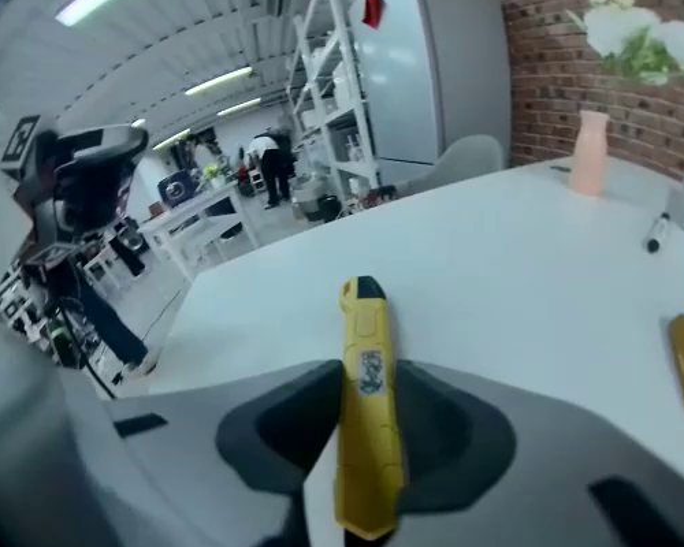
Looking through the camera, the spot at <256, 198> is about three thousand nine hundred forty-seven millimetres away.
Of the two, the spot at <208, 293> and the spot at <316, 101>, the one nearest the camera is the spot at <208, 293>.
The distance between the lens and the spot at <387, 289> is one hundred seventy-three millimetres.
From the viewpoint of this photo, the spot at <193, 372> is one hundred fifty-five millimetres away.
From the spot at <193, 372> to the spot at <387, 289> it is one hundred eighty-three millimetres.
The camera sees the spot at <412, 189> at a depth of seven hundred sixty-four millimetres.
